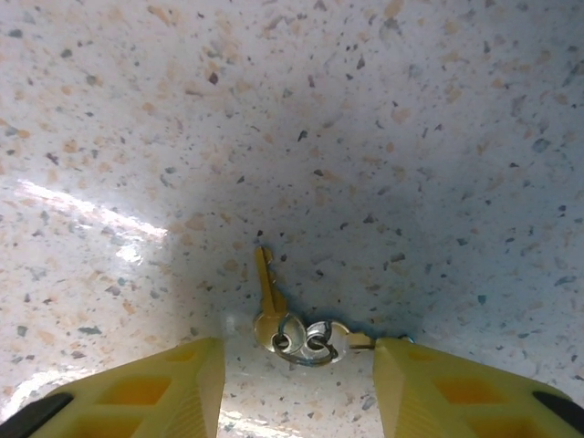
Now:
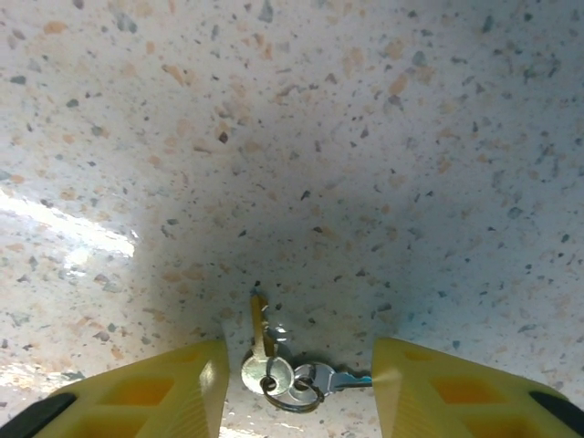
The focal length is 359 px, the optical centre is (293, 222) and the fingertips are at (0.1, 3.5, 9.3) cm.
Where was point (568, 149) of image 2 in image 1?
out of view
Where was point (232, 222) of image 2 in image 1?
[229, 168]
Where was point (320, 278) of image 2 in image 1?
[325, 226]
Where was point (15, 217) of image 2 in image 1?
[24, 172]
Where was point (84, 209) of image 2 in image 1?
[86, 161]
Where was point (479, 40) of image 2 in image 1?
out of view
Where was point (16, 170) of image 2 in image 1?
[22, 124]
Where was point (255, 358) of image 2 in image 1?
[264, 315]
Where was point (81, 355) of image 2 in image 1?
[96, 310]
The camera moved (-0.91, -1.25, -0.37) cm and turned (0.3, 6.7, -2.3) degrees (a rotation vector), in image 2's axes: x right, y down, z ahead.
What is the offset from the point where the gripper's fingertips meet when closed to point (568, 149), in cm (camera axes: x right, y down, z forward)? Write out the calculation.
Match in image 1: out of view, so can't triangulate
Depth ≈ 8.6 cm
Right of the camera = (x − centre x) × depth ÷ focal length = (568 − 293) × 8.6 ÷ 359 = 6.6 cm
Down from the camera = (y − centre y) × depth ÷ focal length = (149 − 222) × 8.6 ÷ 359 = -1.7 cm
From the fingertips = (right, down, depth) − fingertips = (6.6, -1.7, 8.6) − (0.1, 3.5, 9.3) = (6.5, -5.2, -0.7) cm
Would closing now pinch that exact spot? no
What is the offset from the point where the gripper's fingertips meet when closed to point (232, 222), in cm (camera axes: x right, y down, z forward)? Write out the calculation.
Match in image 1: (229, 168)
Lens distortion: small
Corrected for the turn = (229, 168) rotated by (-0.3, -6.7, 2.3) degrees = (187, 165)
Disparity in y = 165 − 222 = -57 px
Pixels from centre = 165 − 222 = -57 px
Depth = (focal length × move down − pixels from centre × move ahead) ÷ disparity = (359 × (-1.25) − (-57) × (-0.37)) ÷ (-57) = (-448.75 − 21.09) ÷ (-57) = -469.84 ÷ (-57) = 8.2 cm
Right of the camera = (x − centre x) × depth ÷ focal length = (232 − 293) × 8.2 ÷ 359 = -1.4 cm
Down from the camera = (y − centre y) × depth ÷ focal length = (222 − 222) × 8.2 ÷ 359 = 0.0 cm
From the fingertips = (right, down, depth) − fingertips = (-1.4, 0.0, 8.2) − (0.1, 3.5, 9.3) = (-1.5, -3.5, -1.1) cm
Would closing now pinch that exact spot? no
